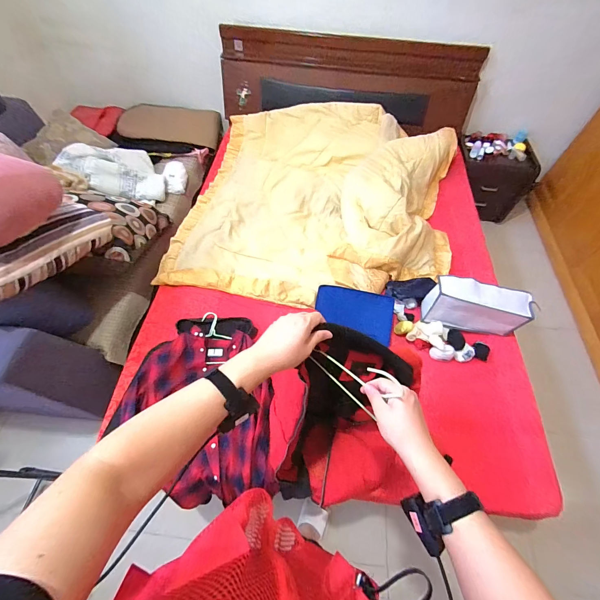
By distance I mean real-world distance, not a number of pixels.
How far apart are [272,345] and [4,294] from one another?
2.833 ft

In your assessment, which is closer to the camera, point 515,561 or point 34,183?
point 515,561

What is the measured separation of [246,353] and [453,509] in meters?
0.34

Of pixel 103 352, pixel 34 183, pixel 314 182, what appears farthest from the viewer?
pixel 314 182

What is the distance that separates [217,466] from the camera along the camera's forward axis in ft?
3.02

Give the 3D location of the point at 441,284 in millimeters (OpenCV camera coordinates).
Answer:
(561, -61, 1183)

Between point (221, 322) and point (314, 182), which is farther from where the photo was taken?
point (314, 182)

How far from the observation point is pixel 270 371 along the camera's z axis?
0.46m

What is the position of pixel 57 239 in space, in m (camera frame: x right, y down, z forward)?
(-0.751, -0.189, 0.925)

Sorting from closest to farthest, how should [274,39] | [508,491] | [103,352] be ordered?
1. [508,491]
2. [103,352]
3. [274,39]

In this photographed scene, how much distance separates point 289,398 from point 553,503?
0.97 m

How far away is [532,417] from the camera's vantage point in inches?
41.77

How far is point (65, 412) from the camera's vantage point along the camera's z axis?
5.410 feet

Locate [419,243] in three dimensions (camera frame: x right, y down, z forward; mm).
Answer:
(560, -263, 1393)

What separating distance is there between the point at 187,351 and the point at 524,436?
1.22 meters

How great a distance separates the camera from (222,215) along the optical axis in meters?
1.50

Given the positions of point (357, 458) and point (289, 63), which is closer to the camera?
point (357, 458)

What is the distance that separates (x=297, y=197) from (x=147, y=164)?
103.7 cm

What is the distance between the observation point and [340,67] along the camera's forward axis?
76.55 inches

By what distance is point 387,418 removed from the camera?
1.505 ft

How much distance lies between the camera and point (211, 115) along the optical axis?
7.791ft

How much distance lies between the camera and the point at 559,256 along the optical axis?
2.01m

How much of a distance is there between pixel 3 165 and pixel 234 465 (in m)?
1.14
